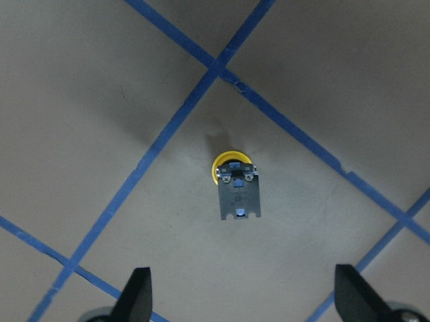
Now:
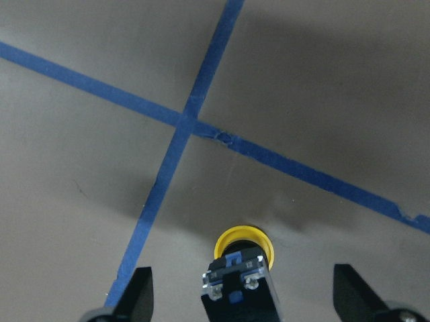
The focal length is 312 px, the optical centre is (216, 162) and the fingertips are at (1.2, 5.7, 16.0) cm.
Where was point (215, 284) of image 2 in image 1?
[224, 175]
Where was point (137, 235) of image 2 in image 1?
[159, 141]
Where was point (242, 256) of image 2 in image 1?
[241, 164]
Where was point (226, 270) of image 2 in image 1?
[233, 169]
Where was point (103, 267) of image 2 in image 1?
[128, 159]
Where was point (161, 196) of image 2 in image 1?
[184, 116]
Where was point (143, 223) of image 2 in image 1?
[166, 132]
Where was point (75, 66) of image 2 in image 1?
out of view
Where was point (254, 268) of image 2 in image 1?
[250, 171]
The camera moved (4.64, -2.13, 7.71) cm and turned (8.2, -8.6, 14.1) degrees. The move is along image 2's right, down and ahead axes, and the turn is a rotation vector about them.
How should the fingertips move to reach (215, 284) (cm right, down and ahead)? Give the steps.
Match in image 1: (224, 175)
Lens distortion: small
With the camera's turn undone = (224, 175) rotated by (-8.2, 8.6, -14.1) degrees = (280, 212)
Disparity in y = 212 - 284 = -72 px
Pixels from centre = 212 - 162 = 50 px
Depth = (focal length * move down - pixels from centre * move ahead) / disparity = (312 * (-2.13) - 50 * 7.71) / (-72) = (-664.56 - 385.5) / (-72) = -1050.06 / (-72) = 14.6 cm
Right of the camera = (x - centre x) * depth / focal length = (215 - 216) * 14.6 / 312 = 0.0 cm
Down from the camera = (y - centre y) * depth / focal length = (284 - 162) * 14.6 / 312 = 5.7 cm
Offset = (right, down, depth) - fingertips = (0.0, 5.7, 14.6) - (1.2, 5.7, 16.0) = (-1.2, 0.0, -1.4) cm
Would the fingertips close on that exact spot? yes
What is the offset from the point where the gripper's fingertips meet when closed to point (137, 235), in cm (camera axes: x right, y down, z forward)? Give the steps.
Match in image 1: (159, 141)
Lens distortion: small
With the camera's turn undone = (159, 141) rotated by (-8.2, 8.6, -14.1) degrees = (208, 194)
Disparity in x = 208 - 137 = 71 px
Pixels from centre = 208 - 216 = -8 px
Depth = (focal length * move right - pixels from centre * move ahead) / disparity = (312 * 4.64 - (-8) * 7.71) / 71 = (1447.68 - (-61.68)) / 71 = 1509.36 / 71 = 21.3 cm
Right of the camera = (x - centre x) * depth / focal length = (137 - 216) * 21.3 / 312 = -5.4 cm
Down from the camera = (y - centre y) * depth / focal length = (235 - 162) * 21.3 / 312 = 5.0 cm
Offset = (right, down, depth) - fingertips = (-5.4, 5.0, 21.3) - (1.2, 5.7, 16.0) = (-6.6, -0.7, 5.3) cm
Would the fingertips close on that exact spot? no
